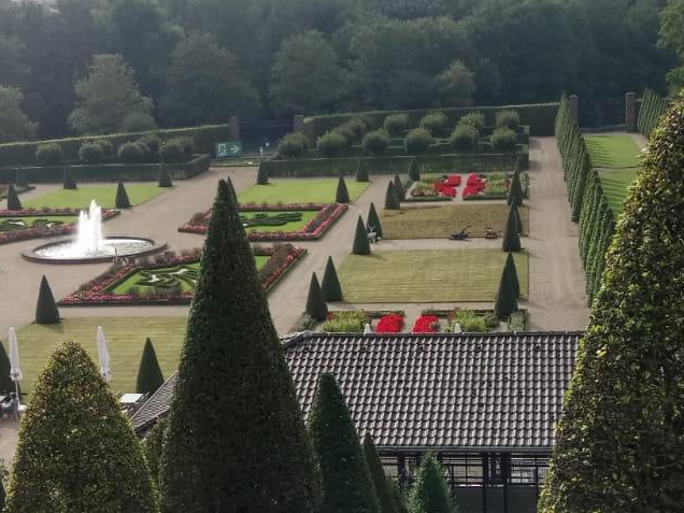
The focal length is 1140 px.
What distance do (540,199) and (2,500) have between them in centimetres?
4043

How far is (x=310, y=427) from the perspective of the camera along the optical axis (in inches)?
550

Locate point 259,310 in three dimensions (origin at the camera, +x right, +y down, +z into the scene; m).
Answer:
(-0.89, 0.59, 12.32)

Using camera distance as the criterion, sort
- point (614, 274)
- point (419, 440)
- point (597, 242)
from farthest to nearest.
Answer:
point (597, 242) → point (419, 440) → point (614, 274)

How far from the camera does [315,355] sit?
18738mm

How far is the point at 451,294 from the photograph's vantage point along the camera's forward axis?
3549 centimetres

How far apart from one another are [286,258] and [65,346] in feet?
86.2

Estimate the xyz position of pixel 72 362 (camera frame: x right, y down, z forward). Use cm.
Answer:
(-329, 130, 1376)

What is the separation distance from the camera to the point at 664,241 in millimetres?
11431

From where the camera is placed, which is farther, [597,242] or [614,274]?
[597,242]

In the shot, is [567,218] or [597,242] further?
[567,218]

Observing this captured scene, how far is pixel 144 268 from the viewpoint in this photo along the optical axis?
132ft

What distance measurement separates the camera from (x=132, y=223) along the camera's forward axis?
52959 mm

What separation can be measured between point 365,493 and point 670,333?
14.4 feet

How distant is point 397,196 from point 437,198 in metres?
2.59

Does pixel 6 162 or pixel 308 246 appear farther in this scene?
pixel 6 162

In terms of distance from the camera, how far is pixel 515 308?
31.6m

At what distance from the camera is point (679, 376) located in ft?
37.3

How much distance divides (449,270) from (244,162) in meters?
39.2

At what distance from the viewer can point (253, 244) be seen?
44.5 metres

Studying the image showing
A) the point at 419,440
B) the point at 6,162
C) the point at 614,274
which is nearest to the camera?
the point at 614,274

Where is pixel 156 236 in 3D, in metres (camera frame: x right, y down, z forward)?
(-7.94, -0.86, 48.69)

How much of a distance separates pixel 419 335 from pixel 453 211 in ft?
107
